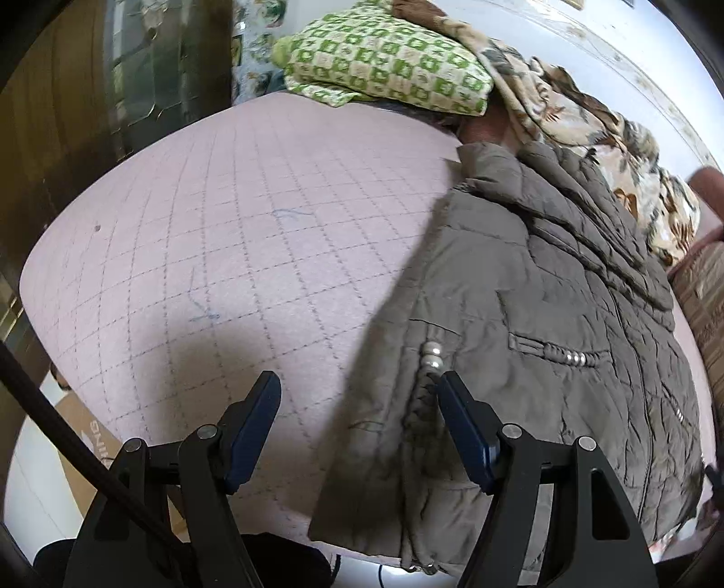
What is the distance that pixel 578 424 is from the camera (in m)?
0.13

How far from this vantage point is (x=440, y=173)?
383 millimetres

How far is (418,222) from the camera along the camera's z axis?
27.4 centimetres

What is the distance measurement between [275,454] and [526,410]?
0.468 ft

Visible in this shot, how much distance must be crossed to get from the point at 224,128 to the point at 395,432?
1.734ft

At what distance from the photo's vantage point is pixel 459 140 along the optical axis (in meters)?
0.59

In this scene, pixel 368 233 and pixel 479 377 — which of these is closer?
pixel 479 377

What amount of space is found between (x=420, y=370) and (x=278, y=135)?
16.52 inches

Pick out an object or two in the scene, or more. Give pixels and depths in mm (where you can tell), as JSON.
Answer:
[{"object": "green checked pillow", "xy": [384, 68], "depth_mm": 437}, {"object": "cardboard box", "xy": [86, 434]}, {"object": "large grey-brown quilted coat", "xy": [534, 316], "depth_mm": 179}, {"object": "wooden glass-door cabinet", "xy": [113, 81]}, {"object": "leaf-print blanket", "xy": [588, 122]}, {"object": "pink quilted bed", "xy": [226, 253], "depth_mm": 199}]

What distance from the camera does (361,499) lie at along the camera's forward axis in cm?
9.9

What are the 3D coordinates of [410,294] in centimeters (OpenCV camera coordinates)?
(3.1, -0.4, 17.4)

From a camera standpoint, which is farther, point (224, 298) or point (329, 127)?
point (329, 127)

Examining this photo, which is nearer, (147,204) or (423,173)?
(147,204)

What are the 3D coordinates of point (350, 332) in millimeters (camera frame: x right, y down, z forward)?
(-6, 19, 177)

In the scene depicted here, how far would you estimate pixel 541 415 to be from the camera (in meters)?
0.13

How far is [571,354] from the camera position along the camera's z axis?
0.548ft

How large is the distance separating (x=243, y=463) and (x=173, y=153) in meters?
0.45

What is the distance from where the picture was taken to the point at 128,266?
173 millimetres
